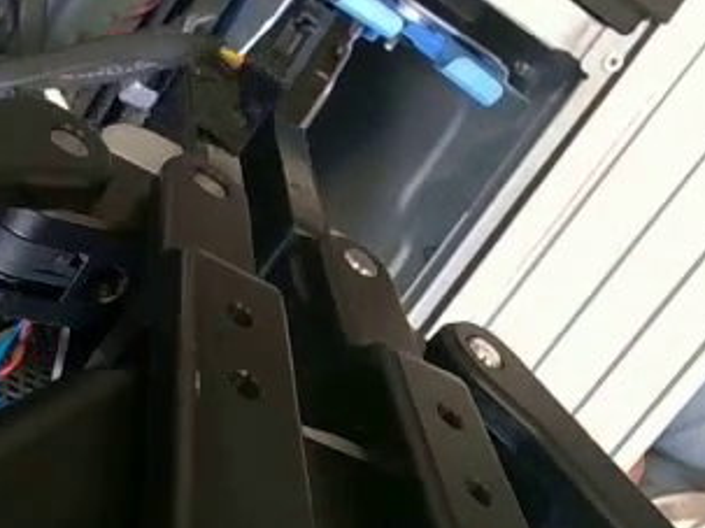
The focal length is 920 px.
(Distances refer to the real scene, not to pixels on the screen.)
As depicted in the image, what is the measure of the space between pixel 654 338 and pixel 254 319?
44.3 cm

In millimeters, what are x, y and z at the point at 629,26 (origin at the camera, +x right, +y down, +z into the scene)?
(61, -54, 215)

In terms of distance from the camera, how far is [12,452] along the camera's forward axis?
0.235 ft

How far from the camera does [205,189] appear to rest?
11.8 centimetres

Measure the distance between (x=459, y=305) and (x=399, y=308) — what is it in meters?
0.329

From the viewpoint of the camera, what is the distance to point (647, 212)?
465 millimetres

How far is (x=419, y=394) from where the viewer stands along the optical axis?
0.100m

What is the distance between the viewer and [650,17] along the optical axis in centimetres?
21.5

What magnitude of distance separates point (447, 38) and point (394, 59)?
79 millimetres

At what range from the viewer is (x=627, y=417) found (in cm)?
52.5

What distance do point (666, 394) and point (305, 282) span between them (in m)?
0.443

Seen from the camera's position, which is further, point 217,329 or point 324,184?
point 324,184

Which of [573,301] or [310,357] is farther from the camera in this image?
[573,301]

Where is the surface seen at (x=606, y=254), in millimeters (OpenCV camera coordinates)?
(120, -6, 468)

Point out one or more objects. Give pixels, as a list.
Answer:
- black wire (15, 63)

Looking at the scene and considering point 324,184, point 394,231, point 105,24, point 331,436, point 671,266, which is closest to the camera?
point 331,436

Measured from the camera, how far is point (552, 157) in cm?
22.8

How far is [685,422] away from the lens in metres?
0.843
